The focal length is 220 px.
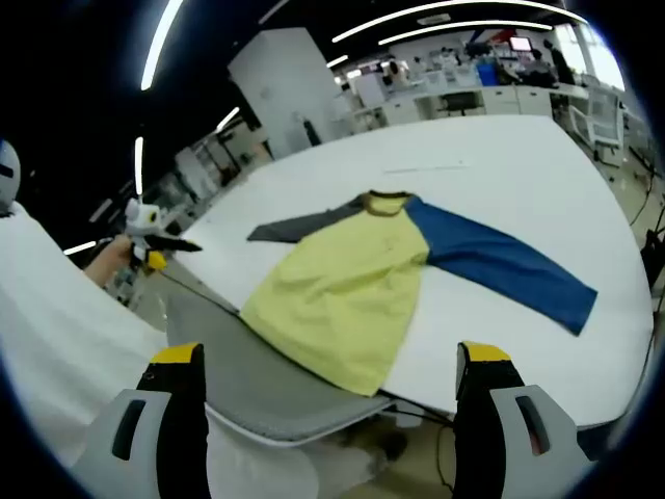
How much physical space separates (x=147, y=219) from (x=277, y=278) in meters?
0.326

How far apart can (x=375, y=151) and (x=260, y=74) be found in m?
3.012

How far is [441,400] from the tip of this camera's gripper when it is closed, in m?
0.179

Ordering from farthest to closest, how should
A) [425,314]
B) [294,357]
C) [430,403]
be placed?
[294,357] → [425,314] → [430,403]

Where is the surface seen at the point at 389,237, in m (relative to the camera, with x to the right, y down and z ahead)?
(0.121, -0.024, 0.436)

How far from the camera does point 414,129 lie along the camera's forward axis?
917mm

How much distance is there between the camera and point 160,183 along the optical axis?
13.048 ft

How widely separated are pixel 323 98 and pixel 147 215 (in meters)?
3.224

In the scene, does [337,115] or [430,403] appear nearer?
[430,403]

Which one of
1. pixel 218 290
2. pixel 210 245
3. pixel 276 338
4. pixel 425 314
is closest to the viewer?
pixel 425 314

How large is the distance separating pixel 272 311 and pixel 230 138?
484.6 cm

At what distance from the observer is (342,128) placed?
293.5 centimetres

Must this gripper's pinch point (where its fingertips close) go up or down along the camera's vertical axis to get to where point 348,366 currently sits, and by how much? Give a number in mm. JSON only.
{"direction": "down", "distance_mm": 101}

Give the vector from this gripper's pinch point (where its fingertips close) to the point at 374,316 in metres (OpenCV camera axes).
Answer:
(0.056, 0.044, 0.186)

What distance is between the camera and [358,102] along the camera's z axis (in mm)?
2392

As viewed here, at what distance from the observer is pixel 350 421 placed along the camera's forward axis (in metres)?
0.167

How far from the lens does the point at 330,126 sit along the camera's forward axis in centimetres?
287.1

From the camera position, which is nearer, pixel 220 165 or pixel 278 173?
pixel 278 173

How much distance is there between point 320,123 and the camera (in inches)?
111.20

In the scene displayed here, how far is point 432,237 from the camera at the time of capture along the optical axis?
374 mm

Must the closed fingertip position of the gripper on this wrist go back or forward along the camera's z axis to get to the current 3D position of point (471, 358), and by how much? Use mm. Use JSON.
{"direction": "back", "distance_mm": 60}

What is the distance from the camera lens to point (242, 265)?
0.640 metres

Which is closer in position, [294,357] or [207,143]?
[294,357]

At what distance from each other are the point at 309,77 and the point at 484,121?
114.19 inches

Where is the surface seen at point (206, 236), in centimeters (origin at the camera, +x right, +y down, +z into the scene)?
(-70.2, -7.4, 112.3)

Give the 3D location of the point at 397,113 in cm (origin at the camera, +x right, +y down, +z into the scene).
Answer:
(76.7, -153.2, 207.4)

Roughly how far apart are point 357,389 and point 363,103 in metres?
2.915
